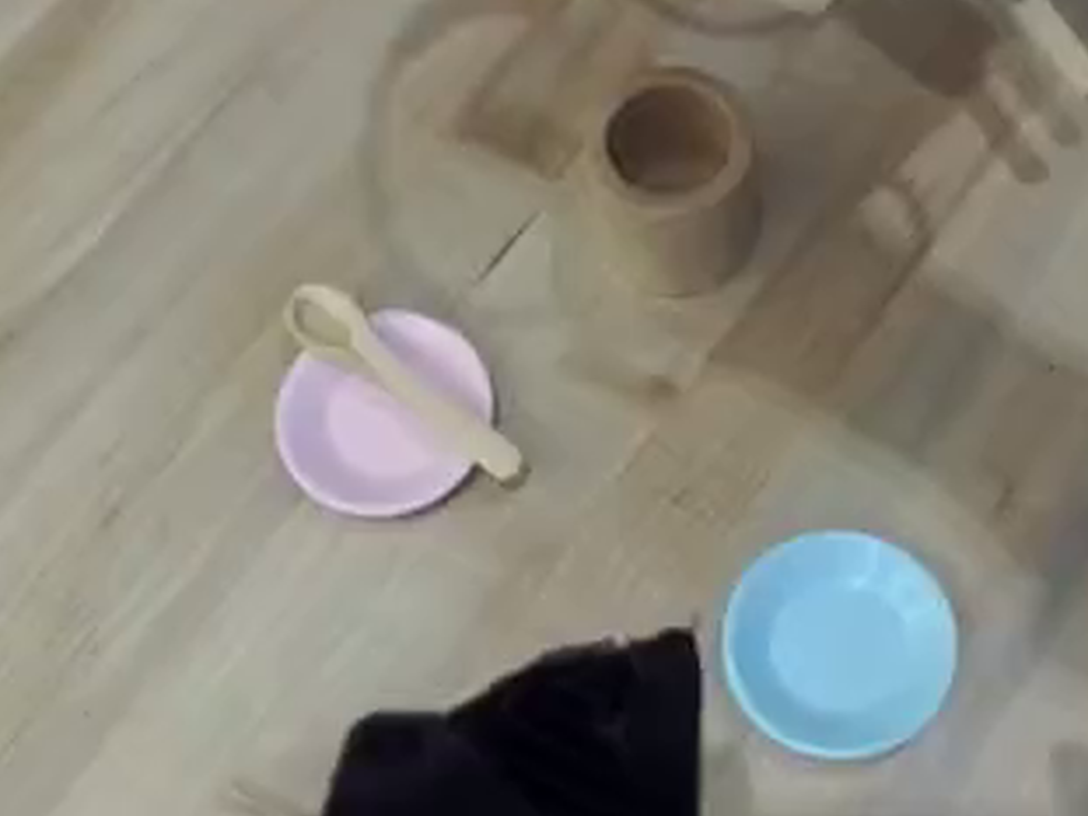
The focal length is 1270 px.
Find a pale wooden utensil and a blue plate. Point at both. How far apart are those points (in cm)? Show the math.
Pale wooden utensil: pixel (330, 327), depth ≈ 46.8 cm
Blue plate: pixel (841, 614), depth ≈ 43.9 cm
Offset in the image plane ≈ 21.2 cm
Depth offset = 46.8 - 43.9 = 2.9 cm
Straight-line distance = √(offset in the image plane² + depth offset²) = √(21.2² + 2.9²) = 21.4 cm
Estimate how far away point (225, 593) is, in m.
0.456
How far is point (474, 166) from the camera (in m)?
0.500
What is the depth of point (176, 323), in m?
0.487
